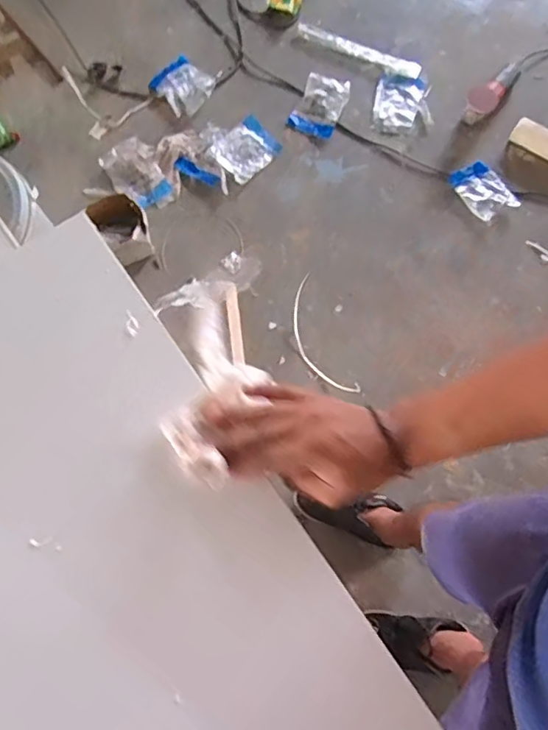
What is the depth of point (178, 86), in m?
1.639
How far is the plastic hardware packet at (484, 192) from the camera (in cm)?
154.5
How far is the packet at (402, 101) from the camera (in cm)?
164.5
